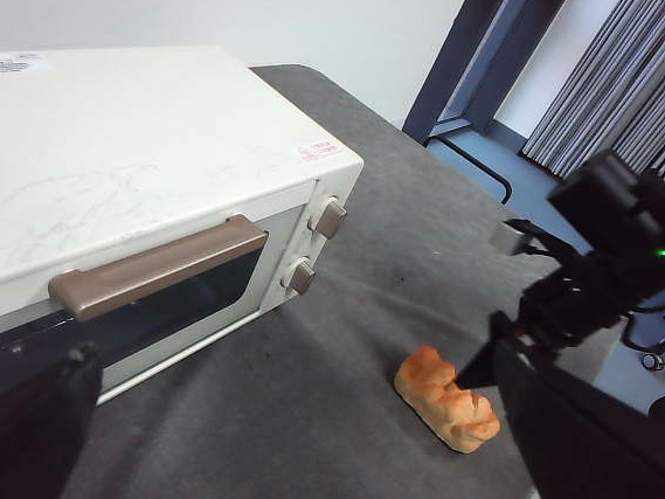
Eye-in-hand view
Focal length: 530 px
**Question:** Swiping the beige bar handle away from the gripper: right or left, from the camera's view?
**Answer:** Left.

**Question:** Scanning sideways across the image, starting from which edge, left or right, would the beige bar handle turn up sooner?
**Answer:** Left.

